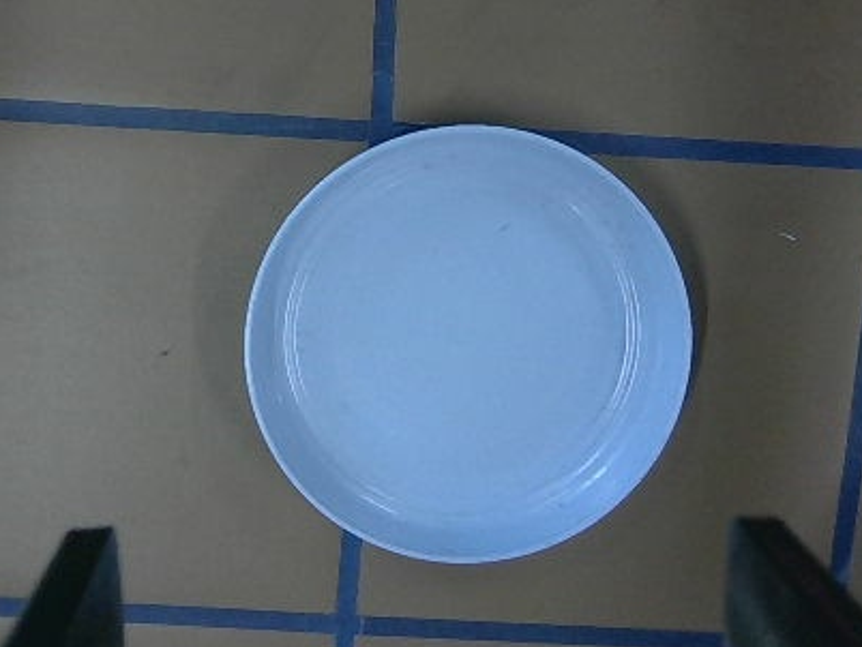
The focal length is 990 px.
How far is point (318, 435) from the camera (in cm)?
46.8
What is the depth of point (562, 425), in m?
0.472
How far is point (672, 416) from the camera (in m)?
0.452
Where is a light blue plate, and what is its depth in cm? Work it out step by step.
Position in the image: (470, 330)
Endpoints: (268, 444), (667, 244)
Size in pixels = √((667 − 268)² + (444 − 244)²) = 446 px
Actual size ≈ 20.3 cm
Depth = focal length × actual size ÷ size in pixels = 990 × 20.3 ÷ 446 = 45.1 cm
